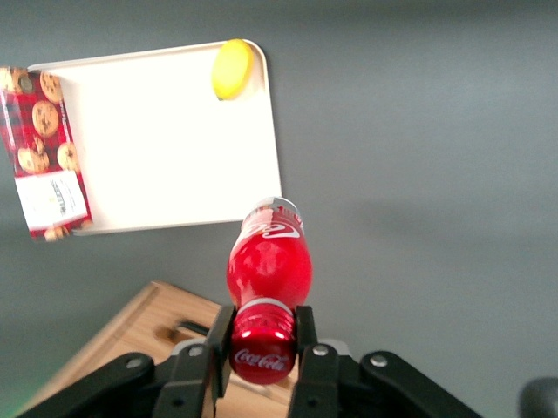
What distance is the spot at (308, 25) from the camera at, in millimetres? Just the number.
458
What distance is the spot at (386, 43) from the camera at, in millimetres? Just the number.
460
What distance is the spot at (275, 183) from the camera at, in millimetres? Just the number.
515
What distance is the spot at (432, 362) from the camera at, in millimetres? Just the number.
589
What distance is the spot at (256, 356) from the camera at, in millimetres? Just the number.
126
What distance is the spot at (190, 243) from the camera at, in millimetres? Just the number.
546
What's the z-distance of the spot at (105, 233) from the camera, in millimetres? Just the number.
547
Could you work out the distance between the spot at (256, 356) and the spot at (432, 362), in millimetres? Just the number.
579
